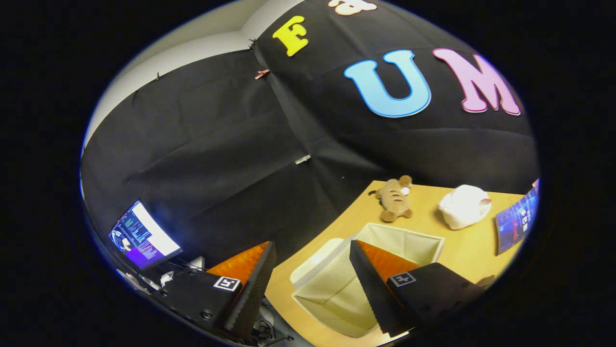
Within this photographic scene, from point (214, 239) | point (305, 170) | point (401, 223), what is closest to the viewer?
point (401, 223)

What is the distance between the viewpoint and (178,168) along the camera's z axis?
2.034 ft

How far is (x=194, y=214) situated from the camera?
2.187 ft

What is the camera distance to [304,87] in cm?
77.0

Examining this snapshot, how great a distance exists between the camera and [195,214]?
2.198 ft

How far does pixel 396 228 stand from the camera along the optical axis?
30.5 cm

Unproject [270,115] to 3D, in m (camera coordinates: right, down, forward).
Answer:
(-0.271, -0.472, 0.912)

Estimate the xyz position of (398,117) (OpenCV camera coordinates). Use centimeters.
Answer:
(36.1, -29.9, 54.8)

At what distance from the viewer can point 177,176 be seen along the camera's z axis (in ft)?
2.02

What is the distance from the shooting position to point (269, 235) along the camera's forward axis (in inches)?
34.45

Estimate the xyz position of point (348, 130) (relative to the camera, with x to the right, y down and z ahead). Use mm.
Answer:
(192, -297, 789)

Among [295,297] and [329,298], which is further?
[329,298]

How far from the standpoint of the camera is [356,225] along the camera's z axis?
22.59 inches

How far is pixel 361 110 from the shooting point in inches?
25.66

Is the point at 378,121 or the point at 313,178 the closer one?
the point at 378,121

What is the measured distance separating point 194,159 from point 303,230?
0.82 metres

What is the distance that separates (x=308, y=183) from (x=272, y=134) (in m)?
0.43

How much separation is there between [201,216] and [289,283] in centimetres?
62.5

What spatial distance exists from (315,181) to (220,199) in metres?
0.61

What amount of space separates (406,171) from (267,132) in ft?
2.69

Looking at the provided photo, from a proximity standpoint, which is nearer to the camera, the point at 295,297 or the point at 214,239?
the point at 295,297

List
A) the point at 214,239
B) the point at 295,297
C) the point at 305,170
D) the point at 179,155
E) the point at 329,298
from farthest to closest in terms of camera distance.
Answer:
1. the point at 305,170
2. the point at 214,239
3. the point at 179,155
4. the point at 329,298
5. the point at 295,297

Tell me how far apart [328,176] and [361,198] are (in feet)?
1.19
